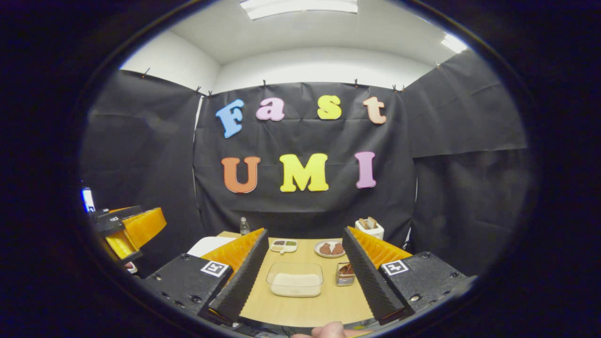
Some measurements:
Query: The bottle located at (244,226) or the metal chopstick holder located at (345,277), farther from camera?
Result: bottle
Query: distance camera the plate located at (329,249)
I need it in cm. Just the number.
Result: 73.3
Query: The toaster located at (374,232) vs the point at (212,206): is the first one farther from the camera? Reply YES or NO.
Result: NO.
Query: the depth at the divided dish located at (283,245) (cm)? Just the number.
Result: 80.8
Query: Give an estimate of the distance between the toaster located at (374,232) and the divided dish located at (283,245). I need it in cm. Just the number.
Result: 52.3
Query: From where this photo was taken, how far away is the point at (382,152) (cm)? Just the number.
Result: 106.2
